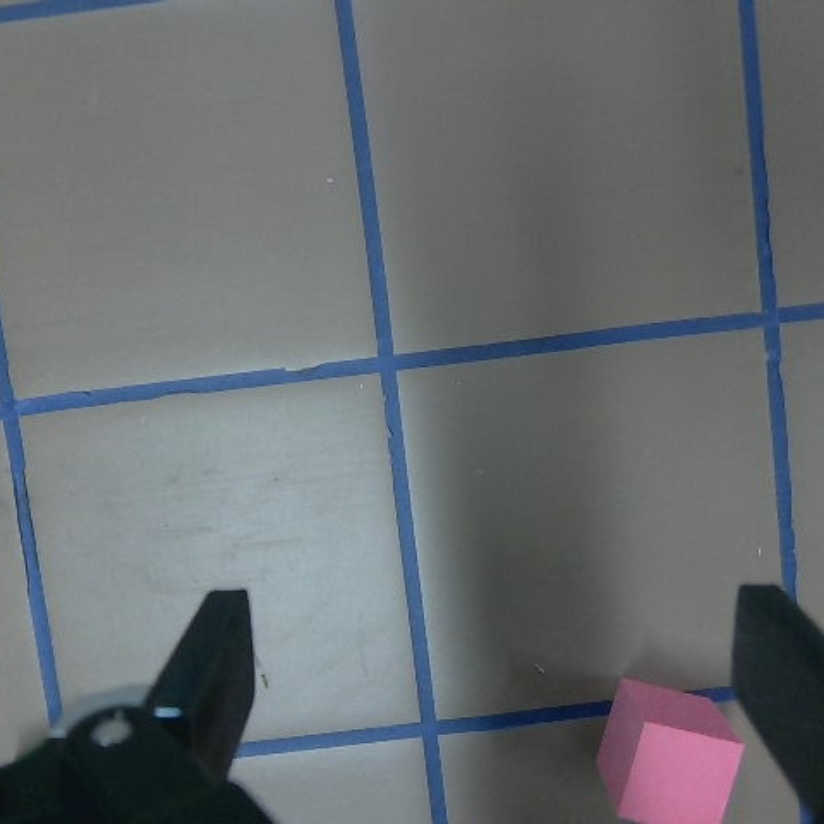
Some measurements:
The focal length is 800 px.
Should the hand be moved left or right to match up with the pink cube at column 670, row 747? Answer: right
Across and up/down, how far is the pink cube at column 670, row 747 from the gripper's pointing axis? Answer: right: 4.6 inches and down: 8.2 inches
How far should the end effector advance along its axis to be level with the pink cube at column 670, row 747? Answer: 10.2 inches
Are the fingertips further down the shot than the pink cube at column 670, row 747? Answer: no
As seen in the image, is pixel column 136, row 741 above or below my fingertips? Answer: below
